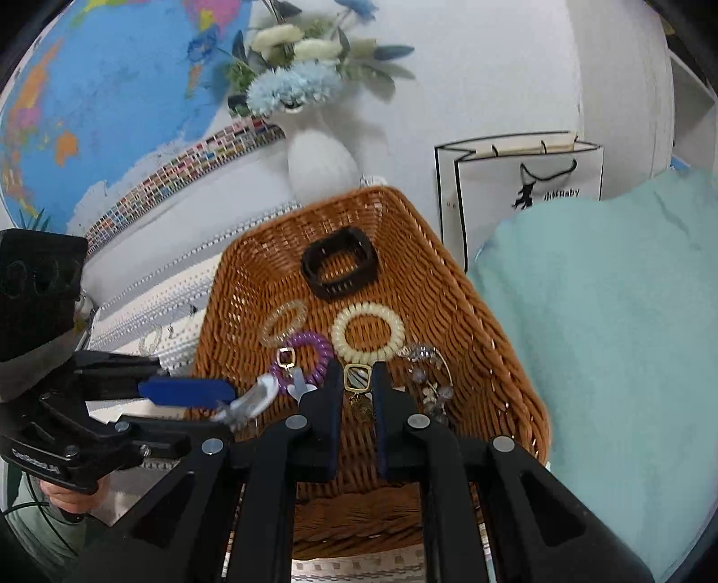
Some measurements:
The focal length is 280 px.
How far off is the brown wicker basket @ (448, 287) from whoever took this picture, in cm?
Estimated at 16.1 centimeters.

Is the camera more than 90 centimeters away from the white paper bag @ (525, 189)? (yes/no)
no

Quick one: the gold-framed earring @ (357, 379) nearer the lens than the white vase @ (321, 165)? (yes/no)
yes

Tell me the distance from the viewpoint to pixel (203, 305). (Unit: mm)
Pixel (203, 305) sits about 341 millimeters away.

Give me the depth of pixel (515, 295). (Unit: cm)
Close to 18.9 centimeters.

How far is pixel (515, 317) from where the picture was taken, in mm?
Roughly 184 millimeters.

